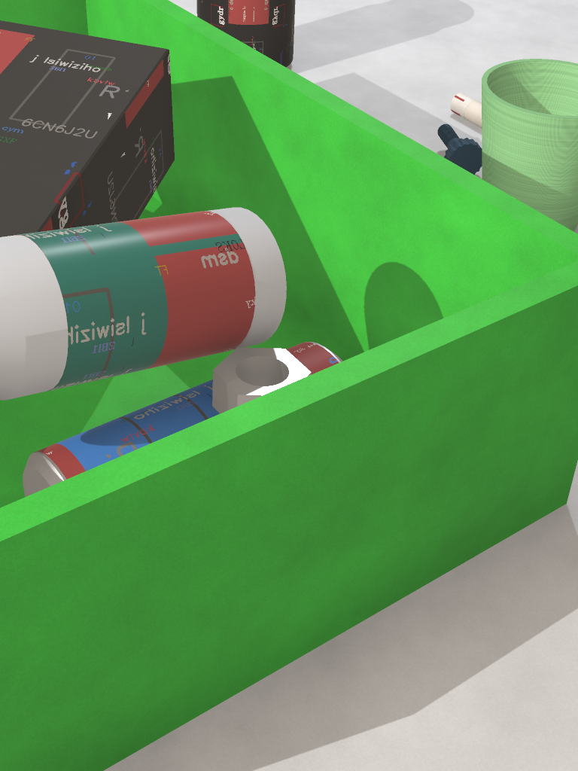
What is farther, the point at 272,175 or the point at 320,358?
the point at 272,175

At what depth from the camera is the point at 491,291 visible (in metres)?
0.455

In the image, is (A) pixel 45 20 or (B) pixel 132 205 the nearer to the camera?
(B) pixel 132 205

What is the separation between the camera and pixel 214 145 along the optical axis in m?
0.594

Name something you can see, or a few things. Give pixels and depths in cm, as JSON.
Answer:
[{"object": "cup", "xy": [531, 138], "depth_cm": 60.4}]

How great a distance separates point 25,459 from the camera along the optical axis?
0.486 metres

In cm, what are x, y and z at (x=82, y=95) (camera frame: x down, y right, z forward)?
(-12.7, -9.1, 49.7)

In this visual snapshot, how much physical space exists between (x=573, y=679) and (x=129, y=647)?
0.546ft

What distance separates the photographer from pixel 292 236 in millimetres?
562

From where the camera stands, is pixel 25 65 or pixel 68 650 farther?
pixel 25 65

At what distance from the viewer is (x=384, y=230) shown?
1.638ft

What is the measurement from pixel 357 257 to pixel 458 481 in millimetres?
147

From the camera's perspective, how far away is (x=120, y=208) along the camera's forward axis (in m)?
0.510

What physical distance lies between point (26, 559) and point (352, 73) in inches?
24.23

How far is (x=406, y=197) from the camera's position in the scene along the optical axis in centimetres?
47.9

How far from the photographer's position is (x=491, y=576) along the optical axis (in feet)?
1.464

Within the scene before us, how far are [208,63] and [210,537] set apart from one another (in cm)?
31.0

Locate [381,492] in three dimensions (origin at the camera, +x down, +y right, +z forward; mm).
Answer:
(36, 32, 386)
